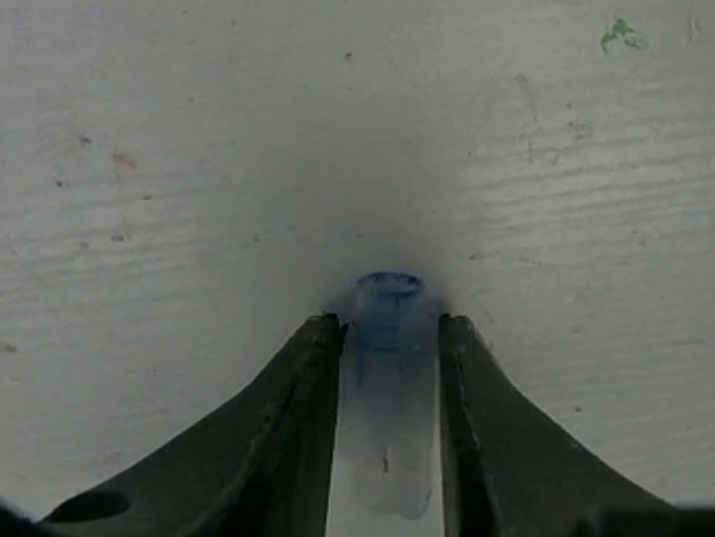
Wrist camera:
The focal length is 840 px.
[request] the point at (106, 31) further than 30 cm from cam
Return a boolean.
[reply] false
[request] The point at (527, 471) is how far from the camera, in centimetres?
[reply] It's roughly 8.3 cm from the lens.
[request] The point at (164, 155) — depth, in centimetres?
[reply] The point at (164, 155) sits about 13.9 cm away.
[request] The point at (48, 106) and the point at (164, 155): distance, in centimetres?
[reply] About 1.9 cm apart.
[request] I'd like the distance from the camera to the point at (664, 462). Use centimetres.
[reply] Estimated at 16.5 cm.
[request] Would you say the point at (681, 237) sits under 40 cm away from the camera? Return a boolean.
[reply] true
